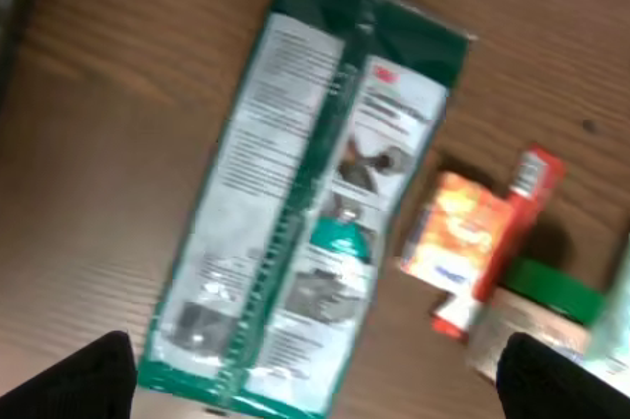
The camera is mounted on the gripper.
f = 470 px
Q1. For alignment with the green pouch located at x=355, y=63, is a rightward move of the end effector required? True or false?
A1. True

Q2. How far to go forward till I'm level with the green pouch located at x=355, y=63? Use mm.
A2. 241 millimetres

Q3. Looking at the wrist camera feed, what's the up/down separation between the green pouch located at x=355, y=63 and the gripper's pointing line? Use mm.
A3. Up by 15 millimetres

